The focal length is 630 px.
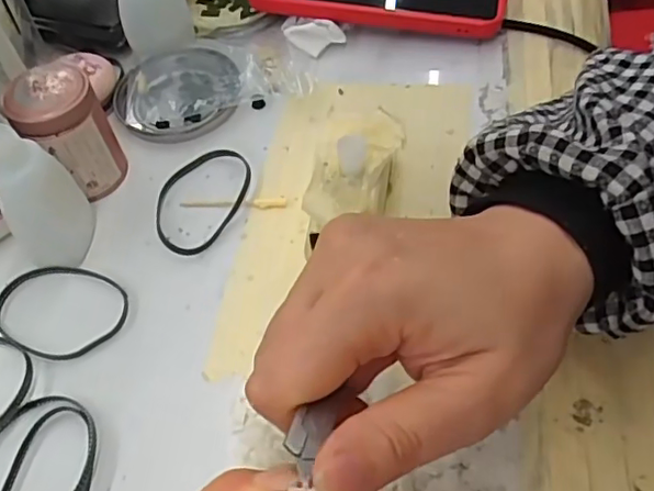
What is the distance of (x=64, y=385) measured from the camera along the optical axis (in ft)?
0.931

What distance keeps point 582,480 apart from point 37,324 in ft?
0.815

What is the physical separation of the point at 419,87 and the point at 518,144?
0.157 meters

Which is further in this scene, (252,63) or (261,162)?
(252,63)

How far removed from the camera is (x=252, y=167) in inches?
13.82

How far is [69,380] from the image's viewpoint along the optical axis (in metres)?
0.285

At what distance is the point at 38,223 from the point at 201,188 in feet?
0.288

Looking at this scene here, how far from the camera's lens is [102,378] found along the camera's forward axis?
0.285 metres

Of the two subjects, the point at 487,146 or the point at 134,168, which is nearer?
the point at 487,146

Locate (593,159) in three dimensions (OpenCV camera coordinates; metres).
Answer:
(0.089, -0.029, 0.212)

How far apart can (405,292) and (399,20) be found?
0.264m

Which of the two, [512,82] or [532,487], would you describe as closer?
[532,487]

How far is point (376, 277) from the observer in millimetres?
182

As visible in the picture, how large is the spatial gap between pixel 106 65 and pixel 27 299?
16.7 cm

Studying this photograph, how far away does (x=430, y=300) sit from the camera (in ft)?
0.601

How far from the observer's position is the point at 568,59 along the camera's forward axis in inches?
15.05

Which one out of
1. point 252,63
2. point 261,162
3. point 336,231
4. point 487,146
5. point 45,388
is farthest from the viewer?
point 252,63

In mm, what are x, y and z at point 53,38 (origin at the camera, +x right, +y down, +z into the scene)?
(-193, -146, 428)

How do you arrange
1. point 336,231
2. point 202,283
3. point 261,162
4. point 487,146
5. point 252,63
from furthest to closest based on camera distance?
point 252,63
point 261,162
point 202,283
point 487,146
point 336,231

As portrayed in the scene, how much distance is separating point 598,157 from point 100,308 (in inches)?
9.08

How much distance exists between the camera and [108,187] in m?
0.349

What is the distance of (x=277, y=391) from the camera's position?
17.9cm

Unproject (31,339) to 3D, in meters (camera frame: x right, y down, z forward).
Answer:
(-0.142, 0.045, 0.299)
